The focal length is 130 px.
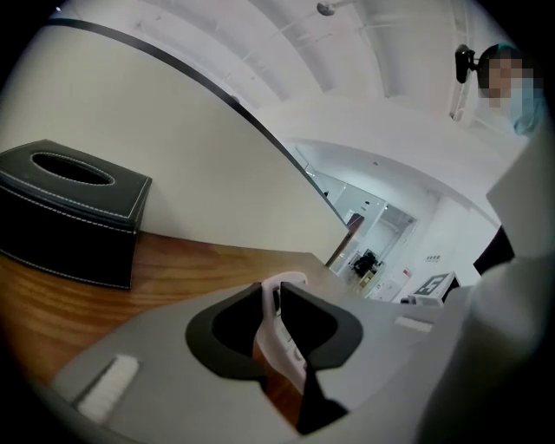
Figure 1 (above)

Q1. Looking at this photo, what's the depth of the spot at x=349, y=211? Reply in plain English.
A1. I'd say 3538mm.

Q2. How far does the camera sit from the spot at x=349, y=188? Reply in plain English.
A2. About 3620mm from the camera.

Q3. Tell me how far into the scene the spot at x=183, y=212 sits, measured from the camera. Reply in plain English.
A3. I'd estimate 205mm.

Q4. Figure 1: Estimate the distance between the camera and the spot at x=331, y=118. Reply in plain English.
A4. It's roughly 2128mm from the lens.

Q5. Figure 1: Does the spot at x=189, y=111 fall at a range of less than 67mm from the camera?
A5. Nope.

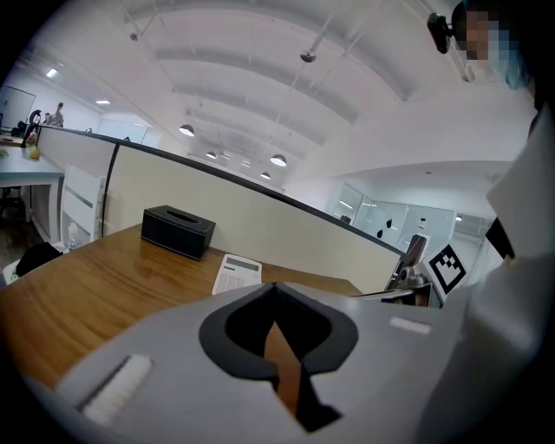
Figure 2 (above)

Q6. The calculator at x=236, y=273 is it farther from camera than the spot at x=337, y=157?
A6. Nope.

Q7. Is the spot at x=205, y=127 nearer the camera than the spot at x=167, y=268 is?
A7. Nope.

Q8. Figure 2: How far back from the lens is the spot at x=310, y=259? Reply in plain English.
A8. About 567mm from the camera.

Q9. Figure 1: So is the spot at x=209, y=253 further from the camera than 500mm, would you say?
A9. Nope.

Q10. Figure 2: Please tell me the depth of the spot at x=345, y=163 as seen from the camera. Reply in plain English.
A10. I'd say 2761mm.

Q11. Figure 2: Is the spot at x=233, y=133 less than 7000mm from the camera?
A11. Yep.

